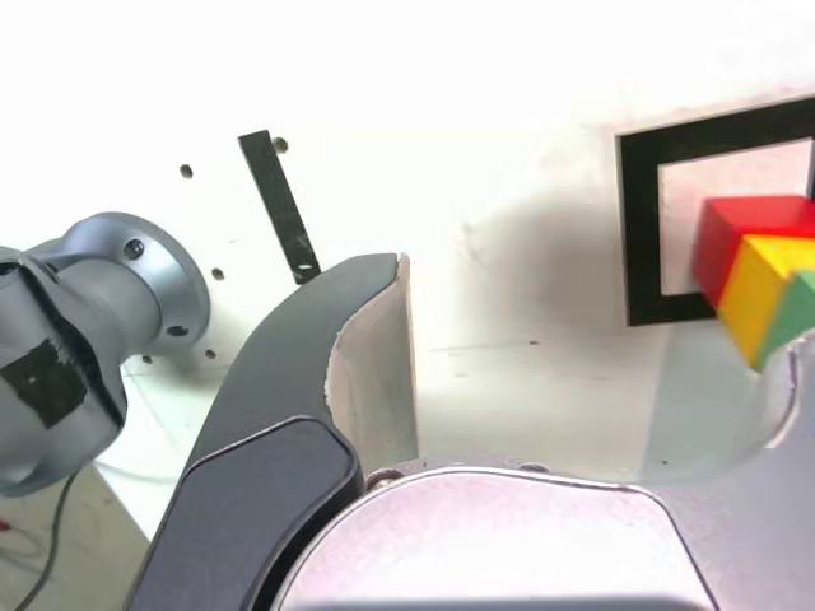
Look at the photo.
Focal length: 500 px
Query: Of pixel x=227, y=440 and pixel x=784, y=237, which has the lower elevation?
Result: Pixel x=784, y=237 is lower.
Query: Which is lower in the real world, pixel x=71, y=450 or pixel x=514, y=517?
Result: It's pixel x=71, y=450.
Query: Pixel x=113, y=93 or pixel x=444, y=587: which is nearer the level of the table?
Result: Pixel x=113, y=93 is lower.
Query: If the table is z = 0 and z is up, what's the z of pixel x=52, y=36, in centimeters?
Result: Its height is 0.0 cm.
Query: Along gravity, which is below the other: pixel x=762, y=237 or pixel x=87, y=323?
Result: It's pixel x=762, y=237.
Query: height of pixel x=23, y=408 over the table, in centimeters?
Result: It's 12.3 cm up.
